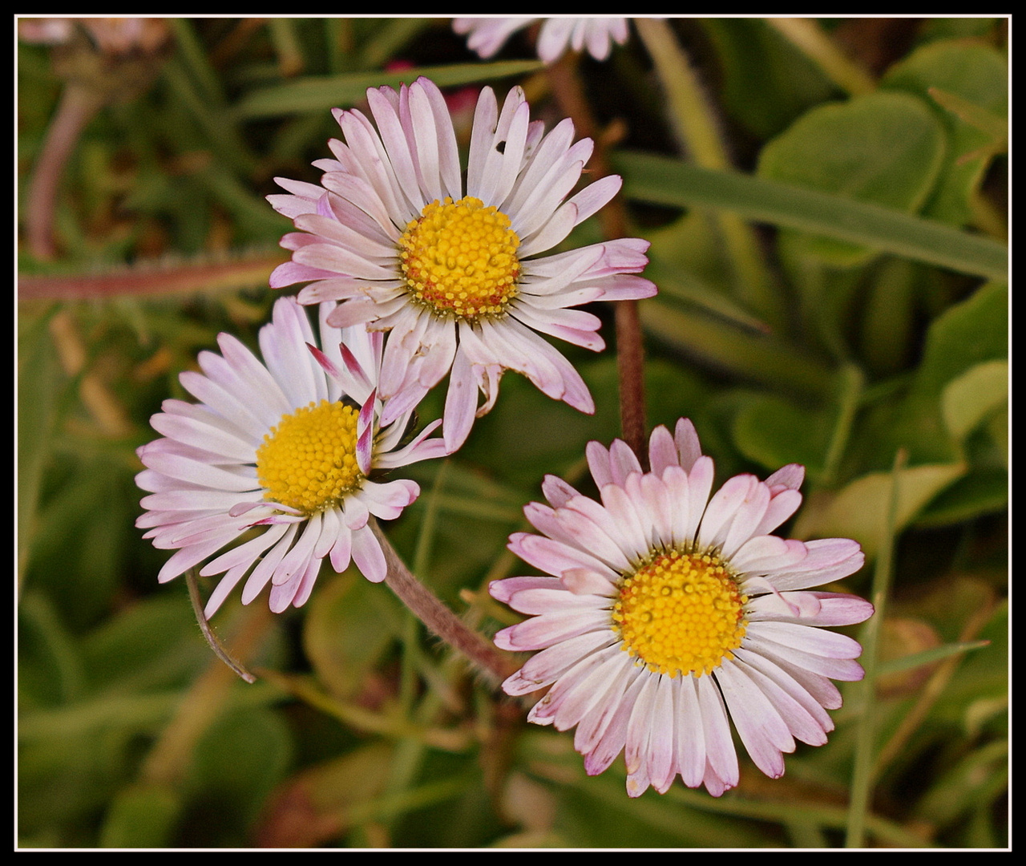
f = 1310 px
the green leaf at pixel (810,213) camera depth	96 mm.
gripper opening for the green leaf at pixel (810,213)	3 mm.
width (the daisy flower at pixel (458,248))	21 mm.
